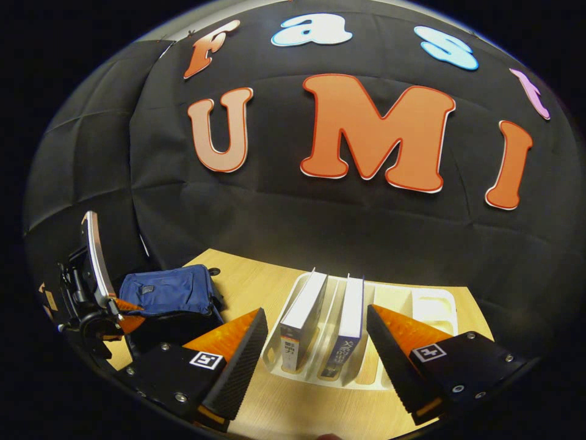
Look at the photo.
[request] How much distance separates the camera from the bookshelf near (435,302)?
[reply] 29.1 cm
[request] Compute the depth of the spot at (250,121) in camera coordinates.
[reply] 47.1 cm
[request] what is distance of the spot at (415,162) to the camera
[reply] 37.5 cm
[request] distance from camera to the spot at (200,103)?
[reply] 47.5 cm
